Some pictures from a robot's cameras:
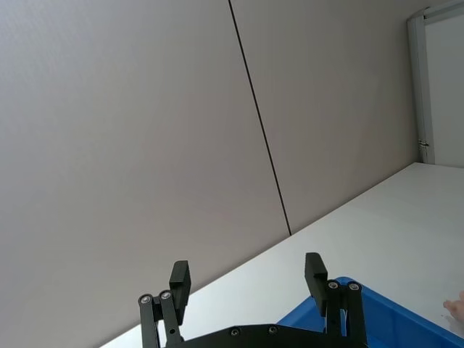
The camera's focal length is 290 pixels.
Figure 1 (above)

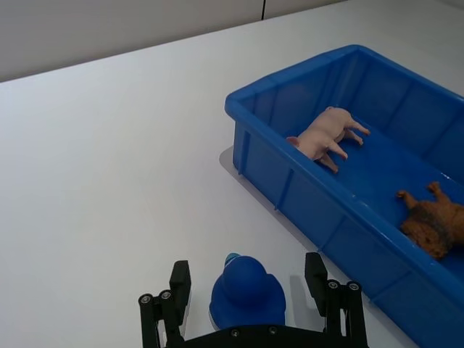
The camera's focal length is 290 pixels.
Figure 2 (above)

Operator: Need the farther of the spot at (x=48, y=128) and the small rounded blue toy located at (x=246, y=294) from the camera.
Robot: The spot at (x=48, y=128).
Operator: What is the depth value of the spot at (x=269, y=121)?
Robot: 0.256 metres.
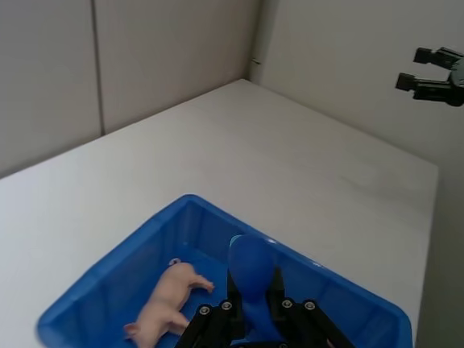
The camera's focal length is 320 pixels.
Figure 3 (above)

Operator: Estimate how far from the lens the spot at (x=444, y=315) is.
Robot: 0.810 metres.
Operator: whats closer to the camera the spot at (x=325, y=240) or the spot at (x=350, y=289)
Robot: The spot at (x=350, y=289).
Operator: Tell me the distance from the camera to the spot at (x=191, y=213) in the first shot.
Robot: 0.505 metres.
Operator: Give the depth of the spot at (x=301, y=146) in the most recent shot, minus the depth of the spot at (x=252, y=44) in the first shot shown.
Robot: 0.091 metres.
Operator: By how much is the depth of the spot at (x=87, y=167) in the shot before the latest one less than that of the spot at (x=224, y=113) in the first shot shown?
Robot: 0.259 metres.
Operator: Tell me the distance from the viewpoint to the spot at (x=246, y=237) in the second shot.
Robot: 0.217 metres.
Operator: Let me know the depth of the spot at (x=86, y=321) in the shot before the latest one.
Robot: 0.171 metres.
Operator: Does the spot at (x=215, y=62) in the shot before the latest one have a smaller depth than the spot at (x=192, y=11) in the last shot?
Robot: Yes.
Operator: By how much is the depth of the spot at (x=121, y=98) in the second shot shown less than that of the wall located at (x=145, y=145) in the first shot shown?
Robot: 0.143 metres.
